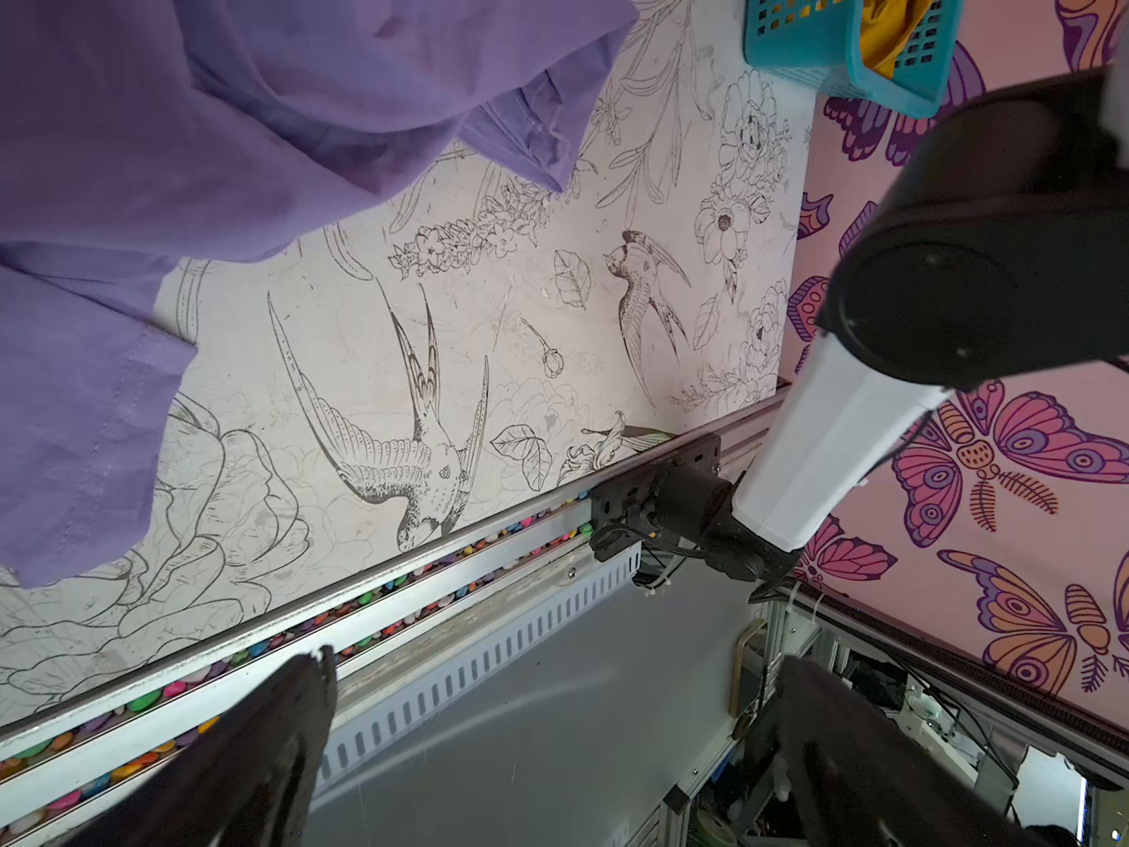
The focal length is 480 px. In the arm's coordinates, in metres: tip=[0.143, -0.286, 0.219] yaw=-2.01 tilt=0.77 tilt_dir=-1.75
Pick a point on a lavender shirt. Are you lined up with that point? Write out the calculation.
Lavender shirt: at (119, 136)
Going straight down, the gripper lands at: (277, 431)
Offset right in the image ≈ -0.037 m
Offset up in the image ≈ 0.116 m
Image right, in the arm's axes = (cos(yaw), sin(yaw)) = (cos(-2.01), sin(-2.01)) = (-0.425, -0.905)
Image up, in the arm's axes = (-sin(yaw), cos(yaw)) = (0.905, -0.425)
Move = offset right · image right + offset up · image up = -0.037 · (-0.425, -0.905) + 0.116 · (0.905, -0.425) = (0.121, -0.016) m
New position = tip + move = (0.143, -0.286) + (0.121, -0.016) = (0.264, -0.302) m
Length of the move = √(0.121² + (-0.016)²) = 0.122 m
Lined up (within 0.02 m)? 0.122 ≥ 0.02, so no
